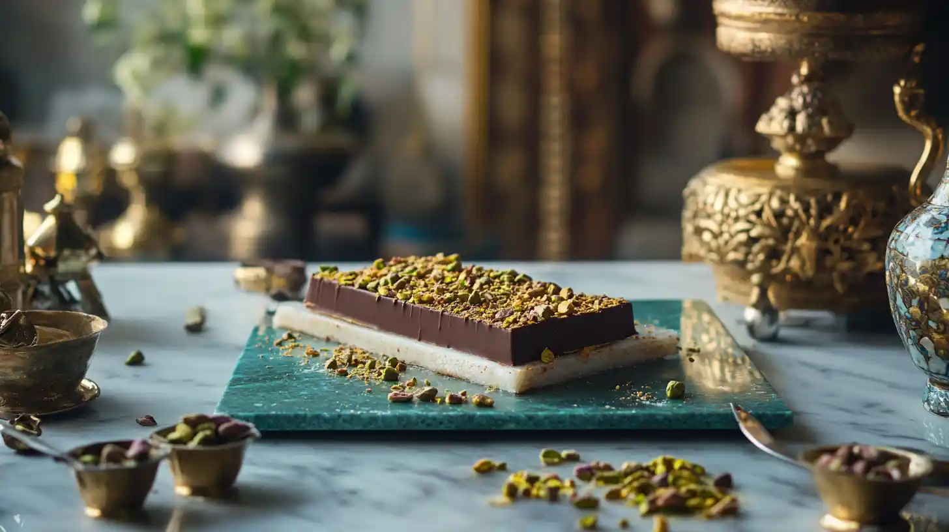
Please tell me how long the chocolate bar dessert at pixel (474, 322) is. [cm]
17.4 cm

Can the hand, opened 1 cm, get around the ornate metal lid at pixel (60, 233)?
no

Please compare the teal marble serving board at pixel (535, 409) and the brass footed stand at pixel (141, 199) and say which is nearer to the camera.
the teal marble serving board

how long the teal marble serving board at pixel (535, 409) in real life
[cm]
22.7 cm

Which is closer to where the photo was taken from, the small brass bowl at pixel (205, 465) or the ornate metal lid at pixel (60, 233)?
the small brass bowl

wondering how long the brass footed stand at pixel (141, 199) is
[cm]
12.5 cm

